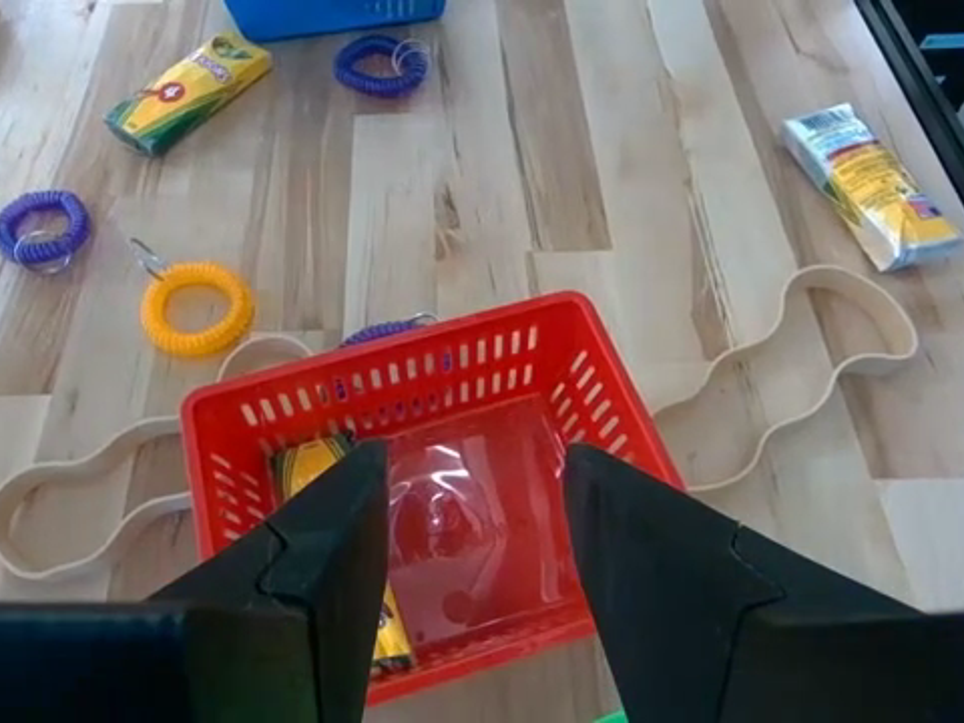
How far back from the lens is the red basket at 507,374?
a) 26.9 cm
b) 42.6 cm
a
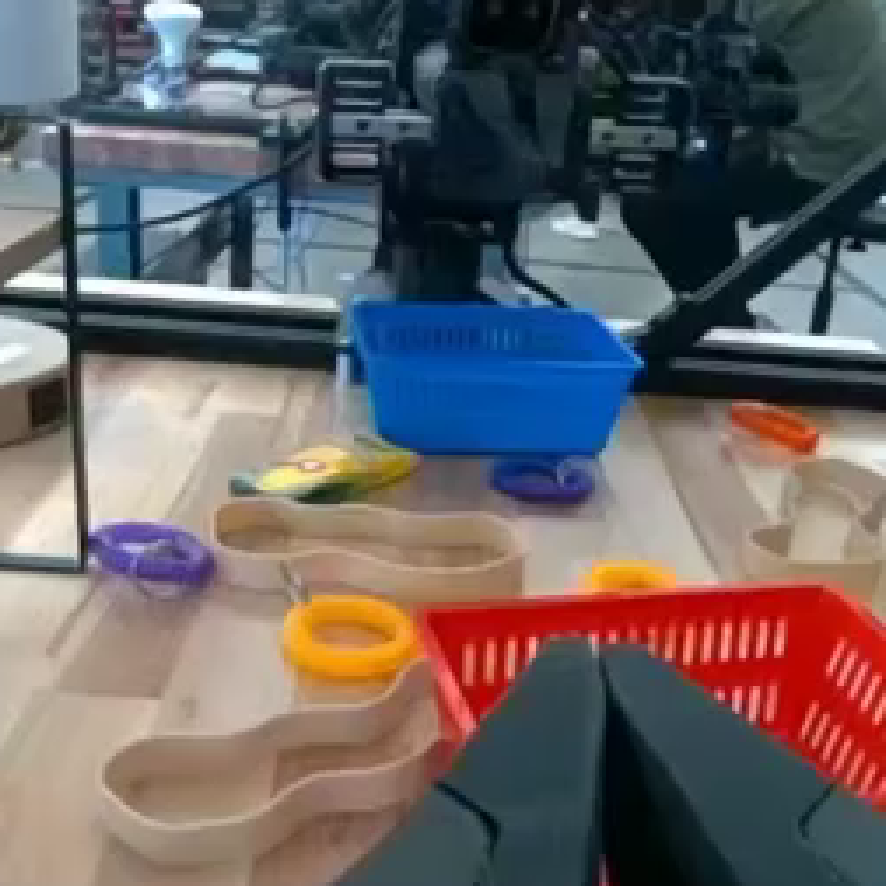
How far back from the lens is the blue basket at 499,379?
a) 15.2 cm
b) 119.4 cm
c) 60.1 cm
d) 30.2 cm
c
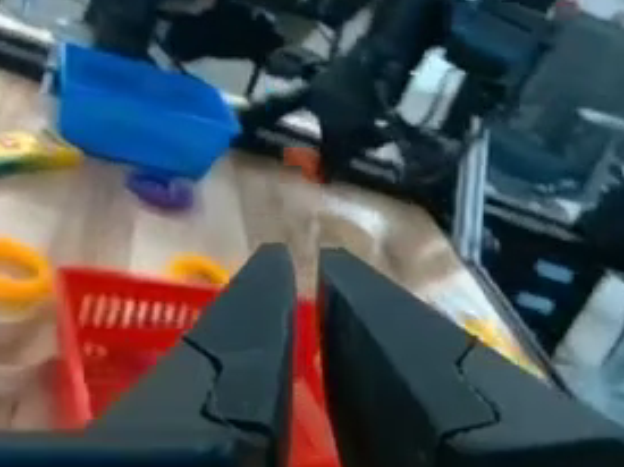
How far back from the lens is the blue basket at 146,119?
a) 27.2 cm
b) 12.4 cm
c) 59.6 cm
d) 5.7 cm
c
